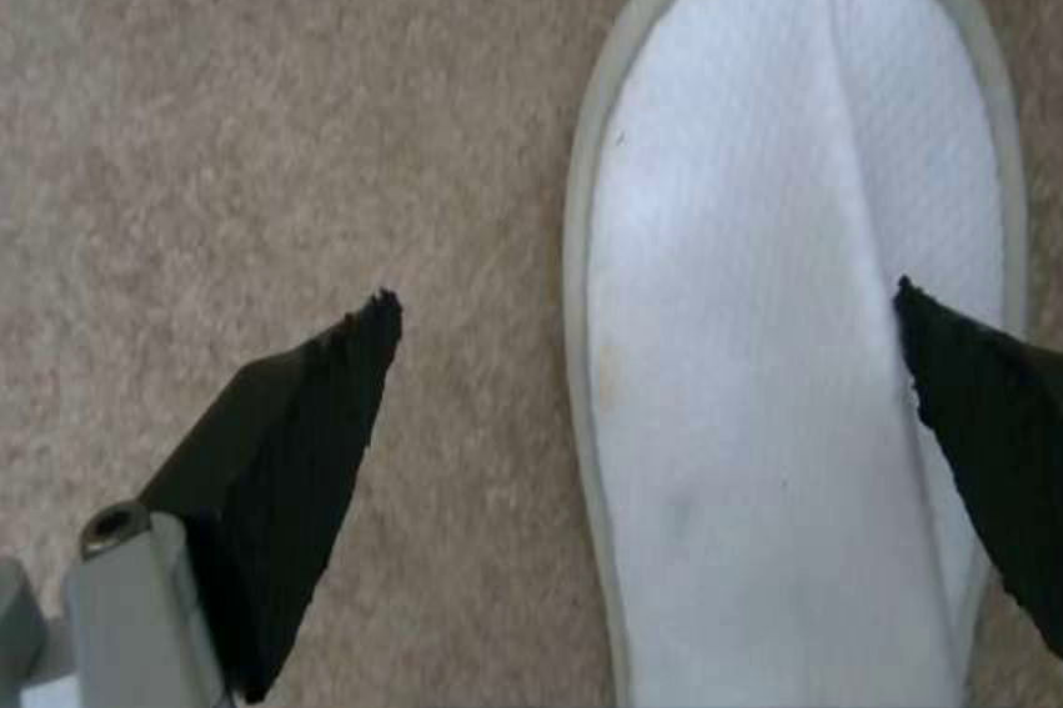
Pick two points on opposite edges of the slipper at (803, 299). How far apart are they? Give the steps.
Real size ≈ 11.3 cm
Endpoints: (562, 299), (1027, 299)
Size in pixels = 1027 - 562 = 465 px
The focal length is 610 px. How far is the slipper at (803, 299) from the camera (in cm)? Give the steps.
Distance from the camera = focal length × real size / size in pixels = 610 × 11.3 / 465 = 14.8 cm
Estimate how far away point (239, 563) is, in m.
0.073
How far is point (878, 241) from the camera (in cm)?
13.3
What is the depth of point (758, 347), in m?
0.139
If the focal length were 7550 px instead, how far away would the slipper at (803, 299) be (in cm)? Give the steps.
Distance from the camera = focal length × real size / size in pixels = 7550 × 11.3 / 465 = 183.5 cm
